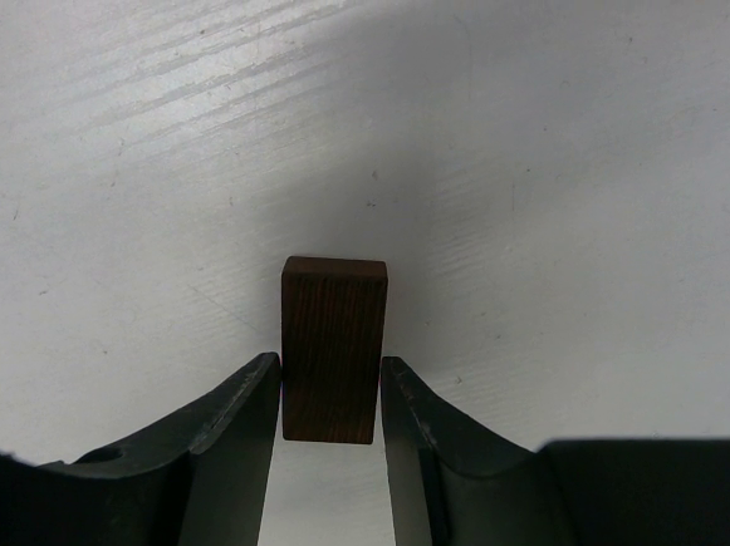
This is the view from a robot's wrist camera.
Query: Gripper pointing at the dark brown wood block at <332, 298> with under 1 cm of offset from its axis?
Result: No
